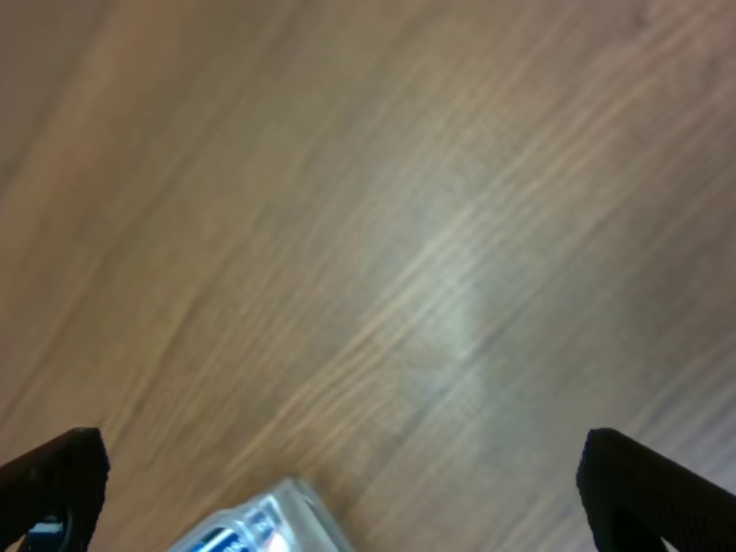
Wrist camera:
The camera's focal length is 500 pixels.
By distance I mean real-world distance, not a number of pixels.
range the spot at pixel (629, 209) to the spot at pixel (348, 40): 9.0 inches
camera depth of the spot at pixel (229, 52): 15.9 inches
the spot at pixel (558, 480) vs the spot at pixel (295, 474) farther: the spot at pixel (295, 474)
